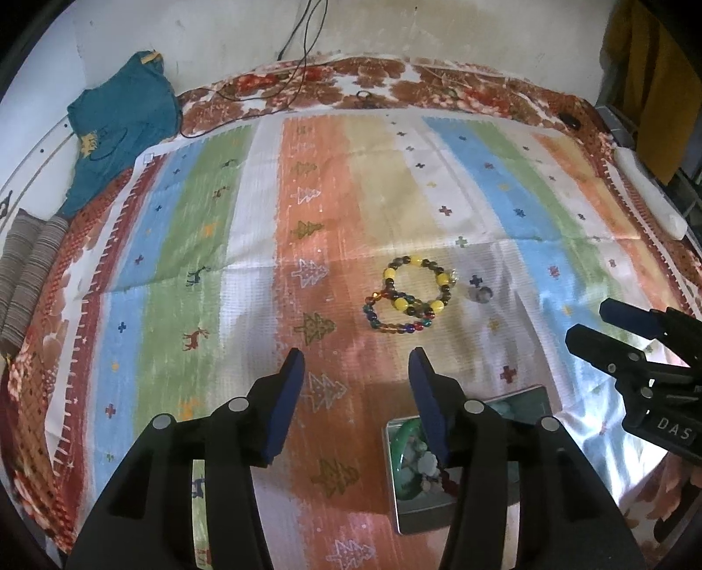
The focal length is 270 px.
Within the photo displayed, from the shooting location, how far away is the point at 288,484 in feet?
0.606

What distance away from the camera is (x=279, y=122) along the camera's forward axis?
0.489 metres

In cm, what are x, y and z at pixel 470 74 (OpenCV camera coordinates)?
(38.1, -71.0, 61.7)

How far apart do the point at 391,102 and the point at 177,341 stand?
26.75 inches

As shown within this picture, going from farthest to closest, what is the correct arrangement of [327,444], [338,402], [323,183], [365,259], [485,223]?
[323,183] → [485,223] → [365,259] → [338,402] → [327,444]

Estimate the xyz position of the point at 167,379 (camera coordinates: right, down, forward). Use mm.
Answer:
(-204, 98, 229)

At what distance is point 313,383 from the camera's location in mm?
238

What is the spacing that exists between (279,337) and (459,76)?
900 millimetres

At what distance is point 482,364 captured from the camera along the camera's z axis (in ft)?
0.820

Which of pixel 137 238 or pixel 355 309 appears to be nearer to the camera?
pixel 355 309

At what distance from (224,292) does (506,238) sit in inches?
14.63

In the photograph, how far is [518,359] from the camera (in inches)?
9.76

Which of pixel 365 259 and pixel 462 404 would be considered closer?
pixel 462 404

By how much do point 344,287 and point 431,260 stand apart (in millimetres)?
108

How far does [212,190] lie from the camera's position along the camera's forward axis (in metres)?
0.378

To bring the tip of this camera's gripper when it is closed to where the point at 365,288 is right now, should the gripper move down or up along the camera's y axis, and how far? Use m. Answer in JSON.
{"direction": "up", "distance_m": 0.035}

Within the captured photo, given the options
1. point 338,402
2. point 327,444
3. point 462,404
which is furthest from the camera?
point 338,402

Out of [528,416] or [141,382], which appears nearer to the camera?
[528,416]

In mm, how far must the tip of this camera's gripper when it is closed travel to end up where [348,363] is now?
127

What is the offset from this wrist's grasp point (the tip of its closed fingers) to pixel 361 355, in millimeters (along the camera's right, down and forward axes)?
(6, 30, 126)

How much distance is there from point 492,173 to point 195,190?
52.6cm

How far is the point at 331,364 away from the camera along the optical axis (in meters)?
0.250

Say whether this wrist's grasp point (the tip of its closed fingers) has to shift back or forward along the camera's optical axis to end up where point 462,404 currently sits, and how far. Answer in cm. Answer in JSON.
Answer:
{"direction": "back", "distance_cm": 5.3}

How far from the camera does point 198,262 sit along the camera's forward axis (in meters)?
0.305

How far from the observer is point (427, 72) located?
60.6 cm

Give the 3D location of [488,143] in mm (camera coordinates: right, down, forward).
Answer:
(295, -323, 482)

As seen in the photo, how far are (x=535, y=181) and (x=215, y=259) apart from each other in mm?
577
